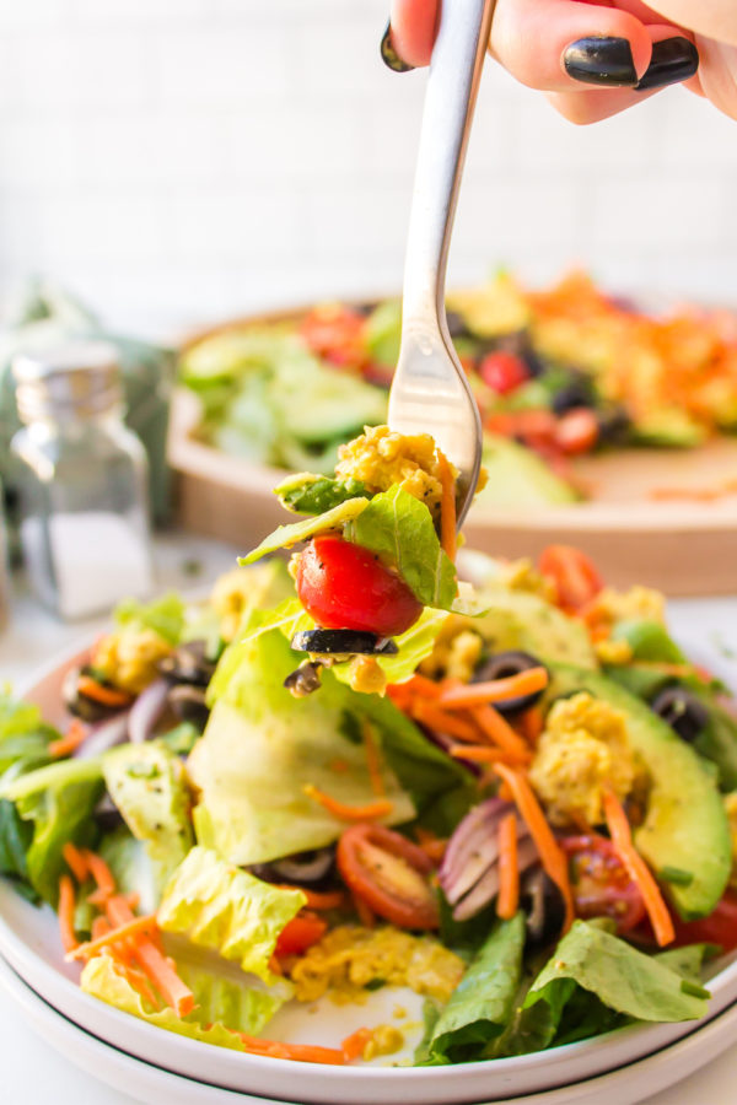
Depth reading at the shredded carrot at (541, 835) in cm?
Approx. 40.9 cm.
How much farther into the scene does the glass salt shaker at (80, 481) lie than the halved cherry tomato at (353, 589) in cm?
Approx. 25.1 cm.
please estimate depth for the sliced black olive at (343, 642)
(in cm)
Approx. 34.8 cm.
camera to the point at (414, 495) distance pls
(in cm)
Approx. 35.2 cm.
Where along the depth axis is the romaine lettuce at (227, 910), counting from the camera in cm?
Approx. 39.2 cm.
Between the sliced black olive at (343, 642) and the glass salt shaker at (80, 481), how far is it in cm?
Approx. 27.1 cm.
